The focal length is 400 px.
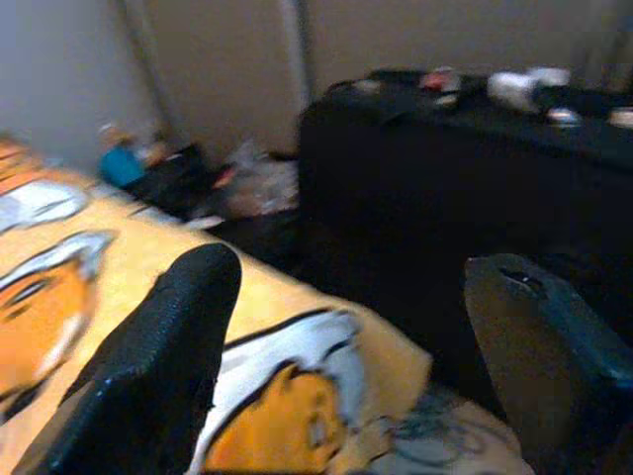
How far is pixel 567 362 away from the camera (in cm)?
6.5

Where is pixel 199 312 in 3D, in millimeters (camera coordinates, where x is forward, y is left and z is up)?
(74, 22, -14)

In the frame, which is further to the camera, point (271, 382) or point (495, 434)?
point (495, 434)

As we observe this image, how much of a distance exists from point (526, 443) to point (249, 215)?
3.220 feet

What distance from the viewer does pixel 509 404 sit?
82 millimetres

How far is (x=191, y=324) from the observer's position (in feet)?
0.237

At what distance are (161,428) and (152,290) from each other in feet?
0.081

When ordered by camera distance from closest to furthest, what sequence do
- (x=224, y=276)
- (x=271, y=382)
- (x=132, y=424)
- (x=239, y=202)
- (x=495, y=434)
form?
1. (x=132, y=424)
2. (x=224, y=276)
3. (x=271, y=382)
4. (x=495, y=434)
5. (x=239, y=202)

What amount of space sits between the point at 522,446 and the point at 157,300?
7.4 centimetres

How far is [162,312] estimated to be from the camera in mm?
70

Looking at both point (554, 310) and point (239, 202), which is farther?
point (239, 202)

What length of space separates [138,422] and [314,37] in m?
0.977

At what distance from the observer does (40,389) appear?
0.897ft

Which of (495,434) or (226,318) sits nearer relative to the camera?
(226,318)

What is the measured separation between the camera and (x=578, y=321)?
0.223 ft

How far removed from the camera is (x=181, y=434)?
7.2 centimetres

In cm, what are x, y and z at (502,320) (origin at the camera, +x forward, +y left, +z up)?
(8.4, -3.8, -1.7)

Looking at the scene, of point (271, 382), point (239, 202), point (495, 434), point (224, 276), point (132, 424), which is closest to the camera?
point (132, 424)

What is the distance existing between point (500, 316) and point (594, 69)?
28.99 inches

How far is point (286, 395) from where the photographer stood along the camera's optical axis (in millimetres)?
275

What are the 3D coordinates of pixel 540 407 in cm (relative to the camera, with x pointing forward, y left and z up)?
(7.2, -3.9, -3.0)

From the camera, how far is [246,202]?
104.2 centimetres

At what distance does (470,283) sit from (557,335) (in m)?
0.034
